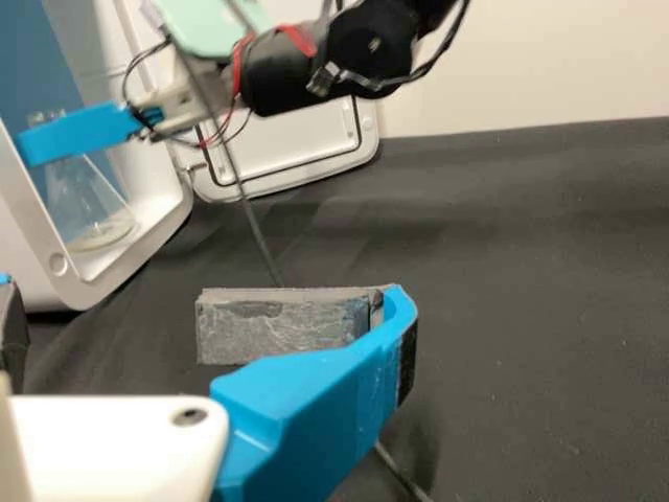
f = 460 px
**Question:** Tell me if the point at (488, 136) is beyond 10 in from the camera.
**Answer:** yes

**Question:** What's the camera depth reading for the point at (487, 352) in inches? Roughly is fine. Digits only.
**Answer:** 12

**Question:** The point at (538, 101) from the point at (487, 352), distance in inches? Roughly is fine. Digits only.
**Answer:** 19

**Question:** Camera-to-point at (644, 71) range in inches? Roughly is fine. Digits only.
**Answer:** 23

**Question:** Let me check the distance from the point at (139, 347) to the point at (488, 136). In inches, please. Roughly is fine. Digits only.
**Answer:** 21

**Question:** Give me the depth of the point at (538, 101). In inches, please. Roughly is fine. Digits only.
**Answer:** 26

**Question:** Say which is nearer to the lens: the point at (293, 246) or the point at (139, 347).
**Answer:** point at (139, 347)

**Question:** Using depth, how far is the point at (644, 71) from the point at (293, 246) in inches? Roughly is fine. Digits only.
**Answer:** 20

